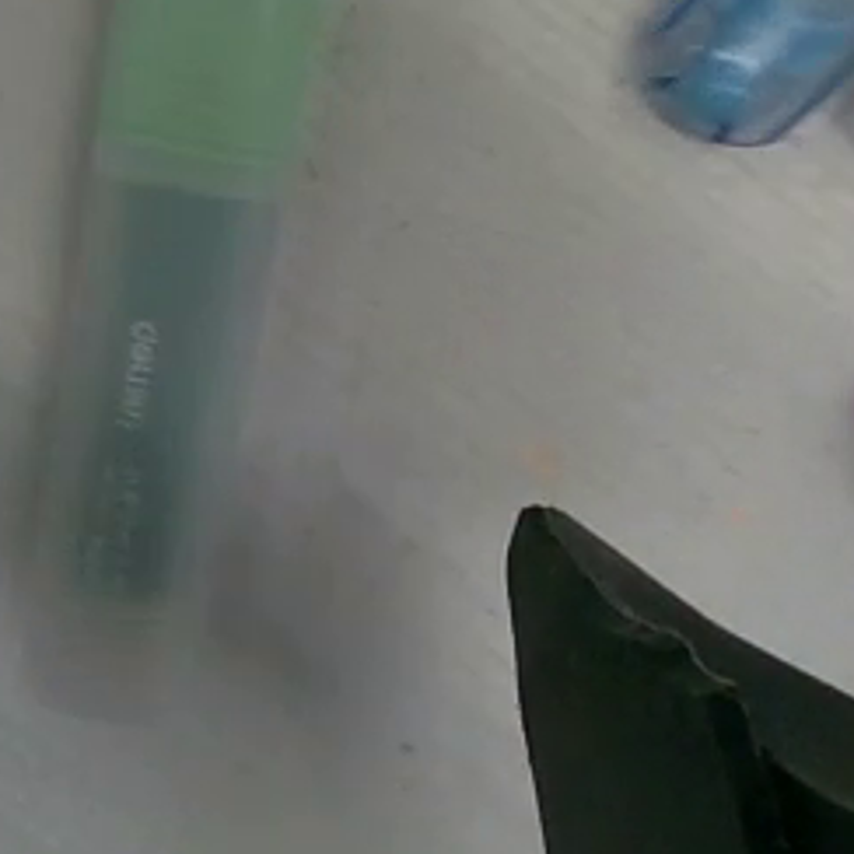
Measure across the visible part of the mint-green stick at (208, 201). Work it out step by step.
True span ≈ 2.6 cm
Opposite edges: (79, 180), (279, 214)
Span in the image = √((279 − 79)² + (214 − 180)²) = 203 px
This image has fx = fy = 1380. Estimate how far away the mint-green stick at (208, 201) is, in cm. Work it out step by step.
Distance from the camera = focal length × true span / span in the image = 1380 × 2.6 / 203 = 17.7 cm
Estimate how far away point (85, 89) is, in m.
0.175
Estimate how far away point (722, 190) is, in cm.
17.4
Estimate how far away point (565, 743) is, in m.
0.126
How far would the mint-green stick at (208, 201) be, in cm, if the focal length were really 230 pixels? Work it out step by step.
Distance from the camera = focal length × true span / span in the image = 230 × 2.6 / 203 = 2.9 cm
